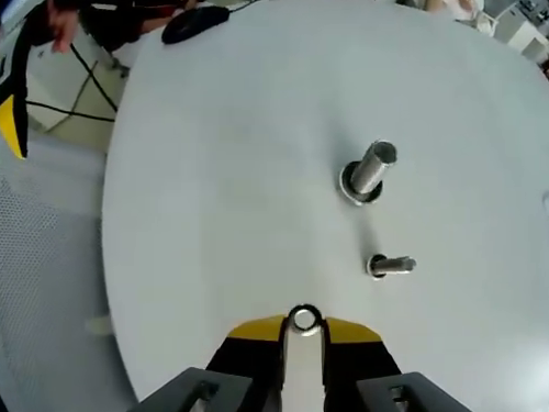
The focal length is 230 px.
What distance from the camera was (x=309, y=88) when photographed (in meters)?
0.225

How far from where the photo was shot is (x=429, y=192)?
184mm

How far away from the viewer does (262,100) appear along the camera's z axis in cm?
22.3

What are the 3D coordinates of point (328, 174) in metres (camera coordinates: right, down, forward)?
(0.046, -0.028, 0.195)

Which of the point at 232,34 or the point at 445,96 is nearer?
the point at 445,96

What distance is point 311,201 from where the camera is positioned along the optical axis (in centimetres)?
19.0

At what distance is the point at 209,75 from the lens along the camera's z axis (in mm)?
242

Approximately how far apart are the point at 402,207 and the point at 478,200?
0.103 m

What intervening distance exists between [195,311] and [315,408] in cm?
13.3

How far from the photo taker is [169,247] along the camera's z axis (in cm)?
18.8

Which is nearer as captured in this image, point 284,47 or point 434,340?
point 434,340

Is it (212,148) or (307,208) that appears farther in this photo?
(212,148)

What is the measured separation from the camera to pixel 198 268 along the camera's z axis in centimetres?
18.1

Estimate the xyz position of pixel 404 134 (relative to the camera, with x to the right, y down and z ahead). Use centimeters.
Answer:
(13.0, -7.5, 20.3)

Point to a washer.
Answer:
(305, 320)

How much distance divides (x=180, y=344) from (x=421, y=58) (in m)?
0.451

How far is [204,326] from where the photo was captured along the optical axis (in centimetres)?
16.7

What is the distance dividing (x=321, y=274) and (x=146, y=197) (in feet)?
0.577
